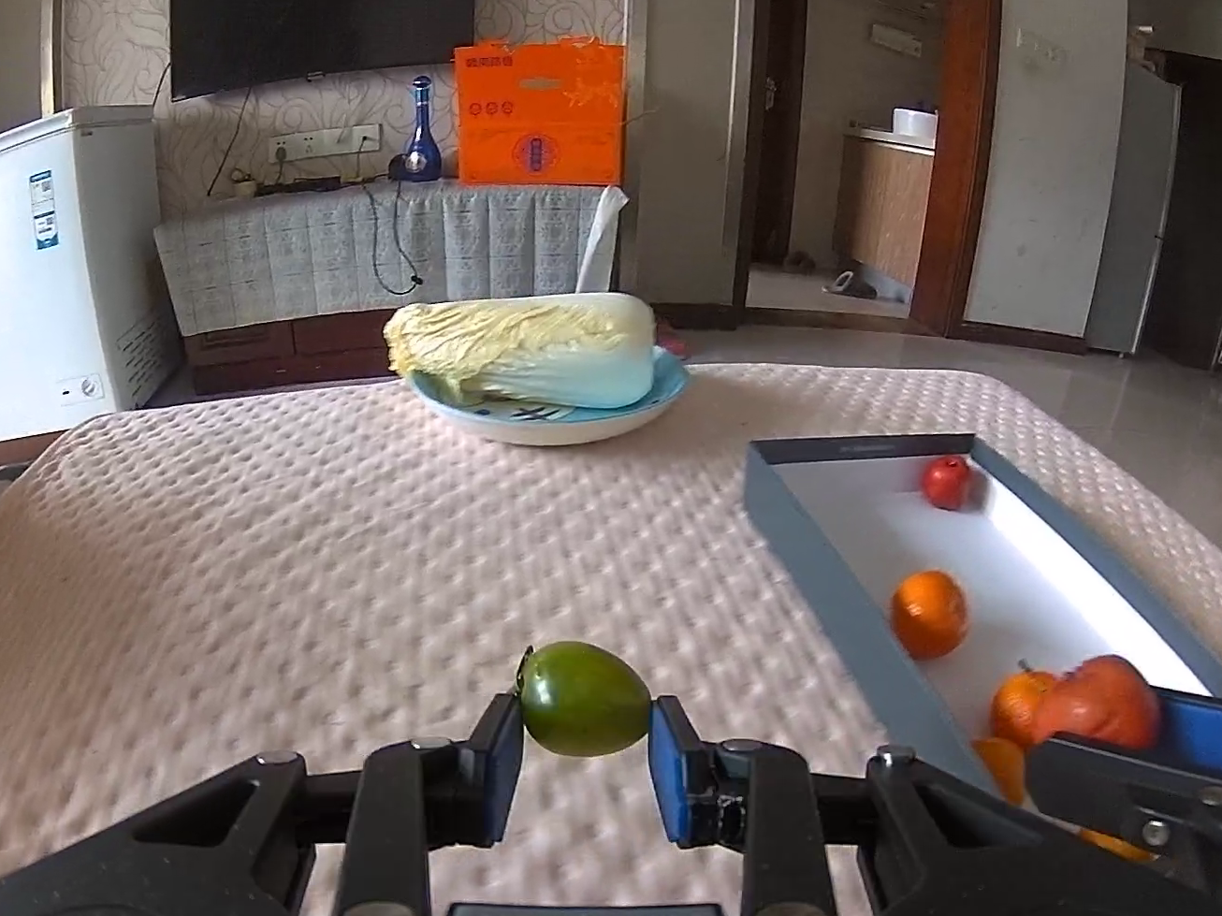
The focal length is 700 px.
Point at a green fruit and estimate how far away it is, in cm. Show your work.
Location: (586, 704)
Edges: (520, 698), (649, 698)
Size in pixels = 649 − 520 = 129 px
True size ≈ 2.9 cm
Distance = focal length × true size ÷ size in pixels = 700 × 2.9 ÷ 129 = 15.7 cm
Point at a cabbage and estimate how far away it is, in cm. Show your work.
Location: (580, 349)
Edges: (519, 298), (519, 399)
Size in pixels = 399 − 298 = 101 px
True size ≈ 7.2 cm
Distance = focal length × true size ÷ size in pixels = 700 × 7.2 ÷ 101 = 49.9 cm
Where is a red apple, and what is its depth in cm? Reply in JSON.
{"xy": [944, 479], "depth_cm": 39.6}
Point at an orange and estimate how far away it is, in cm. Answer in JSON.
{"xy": [928, 606], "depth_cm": 28.1}
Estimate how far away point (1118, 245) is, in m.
2.280
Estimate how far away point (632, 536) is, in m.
0.381
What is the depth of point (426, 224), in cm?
156.1
